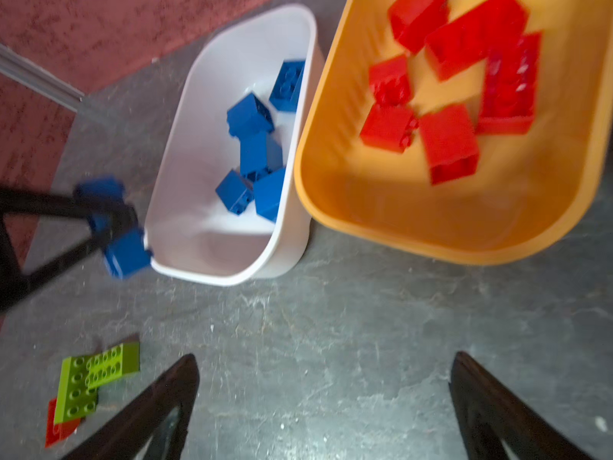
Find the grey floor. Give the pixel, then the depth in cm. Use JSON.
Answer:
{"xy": [354, 318], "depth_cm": 20.8}

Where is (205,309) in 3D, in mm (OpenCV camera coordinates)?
(-108, 80, 289)

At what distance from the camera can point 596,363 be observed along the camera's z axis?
0.449 ft

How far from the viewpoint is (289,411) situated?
21.6 cm

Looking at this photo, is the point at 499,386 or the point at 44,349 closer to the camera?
the point at 499,386

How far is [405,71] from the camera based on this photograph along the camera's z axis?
0.649ft

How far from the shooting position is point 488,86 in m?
0.17

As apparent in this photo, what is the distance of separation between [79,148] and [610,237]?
2.619 feet

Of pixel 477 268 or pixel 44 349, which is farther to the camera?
pixel 44 349

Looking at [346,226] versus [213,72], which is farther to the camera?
[213,72]

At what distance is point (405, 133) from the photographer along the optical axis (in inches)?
8.02

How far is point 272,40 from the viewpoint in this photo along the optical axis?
271 millimetres

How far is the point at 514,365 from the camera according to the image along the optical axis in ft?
0.51

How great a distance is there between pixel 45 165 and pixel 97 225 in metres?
0.66

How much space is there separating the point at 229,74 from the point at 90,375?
0.37 m

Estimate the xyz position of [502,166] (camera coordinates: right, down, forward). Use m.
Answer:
(0.141, -0.043, 0.177)

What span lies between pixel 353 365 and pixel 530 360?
0.11m

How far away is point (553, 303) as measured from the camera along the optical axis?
0.496 feet
